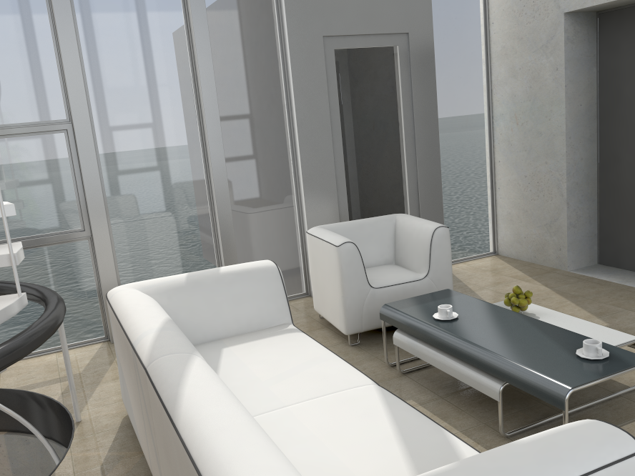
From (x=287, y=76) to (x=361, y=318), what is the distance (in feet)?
6.88

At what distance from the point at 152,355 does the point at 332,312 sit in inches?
82.8

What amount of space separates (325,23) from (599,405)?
3457mm

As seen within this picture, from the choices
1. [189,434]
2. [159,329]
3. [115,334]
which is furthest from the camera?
[115,334]

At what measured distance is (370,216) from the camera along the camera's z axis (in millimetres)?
5473

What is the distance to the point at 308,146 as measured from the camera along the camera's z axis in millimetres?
5115

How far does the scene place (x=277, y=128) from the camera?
16.7 ft

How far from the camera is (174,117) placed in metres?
4.76

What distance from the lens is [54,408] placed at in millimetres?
3790

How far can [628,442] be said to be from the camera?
145 centimetres

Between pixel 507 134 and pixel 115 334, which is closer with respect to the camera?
pixel 115 334

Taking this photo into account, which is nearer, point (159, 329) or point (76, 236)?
point (159, 329)

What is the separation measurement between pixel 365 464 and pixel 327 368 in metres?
0.84

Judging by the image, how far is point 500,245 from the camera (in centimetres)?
611

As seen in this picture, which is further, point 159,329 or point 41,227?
point 41,227

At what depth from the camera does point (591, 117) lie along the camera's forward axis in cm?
523

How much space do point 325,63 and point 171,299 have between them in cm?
259

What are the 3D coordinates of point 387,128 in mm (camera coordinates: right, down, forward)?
(603, -938, 5426)

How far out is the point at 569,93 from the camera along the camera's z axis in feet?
16.7

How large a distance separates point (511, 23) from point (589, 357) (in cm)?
376

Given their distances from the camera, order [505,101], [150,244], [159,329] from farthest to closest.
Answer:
1. [505,101]
2. [150,244]
3. [159,329]

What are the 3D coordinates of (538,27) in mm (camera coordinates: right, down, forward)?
(1824, -1740, 5234)

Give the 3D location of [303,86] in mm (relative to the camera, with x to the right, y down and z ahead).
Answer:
(-109, -1193, 5027)
